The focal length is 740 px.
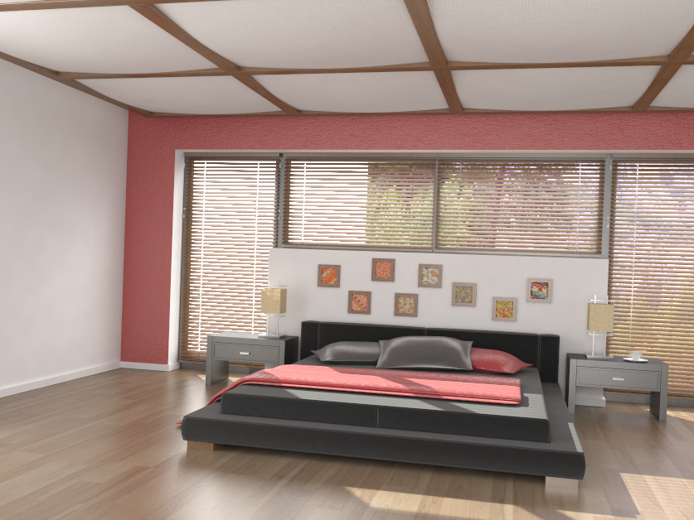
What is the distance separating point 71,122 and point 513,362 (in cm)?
410

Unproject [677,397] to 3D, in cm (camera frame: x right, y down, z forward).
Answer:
(274, 114, 608)

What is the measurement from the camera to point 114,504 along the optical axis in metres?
3.18

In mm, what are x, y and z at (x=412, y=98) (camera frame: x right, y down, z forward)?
(489, -1210, 5520)

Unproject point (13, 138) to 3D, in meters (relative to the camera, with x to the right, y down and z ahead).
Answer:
(-2.48, -0.90, 5.47)

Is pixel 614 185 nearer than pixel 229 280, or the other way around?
pixel 614 185

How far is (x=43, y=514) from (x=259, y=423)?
1298 mm

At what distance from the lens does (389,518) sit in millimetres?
3140

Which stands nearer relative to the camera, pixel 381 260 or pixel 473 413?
pixel 473 413

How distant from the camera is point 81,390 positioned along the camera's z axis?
228 inches

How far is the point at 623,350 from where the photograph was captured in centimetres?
626

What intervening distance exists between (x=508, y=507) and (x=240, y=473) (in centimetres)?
134

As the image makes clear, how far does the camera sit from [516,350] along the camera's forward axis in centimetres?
594

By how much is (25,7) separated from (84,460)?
94.2 inches

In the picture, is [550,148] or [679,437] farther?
[550,148]

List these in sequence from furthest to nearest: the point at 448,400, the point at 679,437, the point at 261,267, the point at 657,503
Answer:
1. the point at 261,267
2. the point at 679,437
3. the point at 448,400
4. the point at 657,503

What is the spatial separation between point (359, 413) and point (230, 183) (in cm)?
360

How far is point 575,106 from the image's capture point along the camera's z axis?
5619 millimetres

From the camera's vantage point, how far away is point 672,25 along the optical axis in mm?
3746

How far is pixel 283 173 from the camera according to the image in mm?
6923

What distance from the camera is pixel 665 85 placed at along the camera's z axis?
196 inches

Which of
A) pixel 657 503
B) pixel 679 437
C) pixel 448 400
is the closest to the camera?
pixel 657 503

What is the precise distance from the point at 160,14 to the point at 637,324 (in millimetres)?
4503
